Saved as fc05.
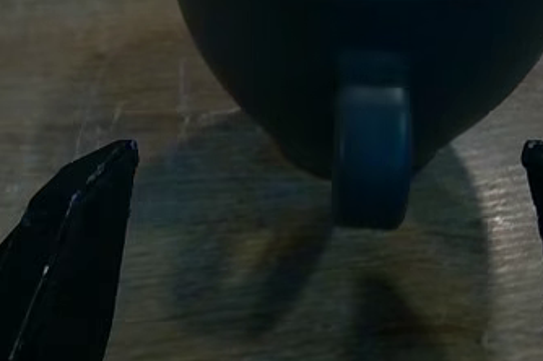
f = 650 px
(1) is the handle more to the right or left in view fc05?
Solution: Right
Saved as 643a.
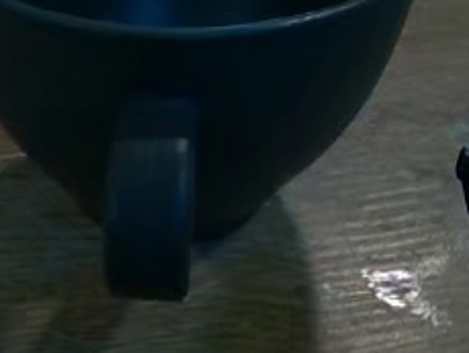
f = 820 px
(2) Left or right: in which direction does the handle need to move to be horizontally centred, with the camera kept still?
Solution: Right
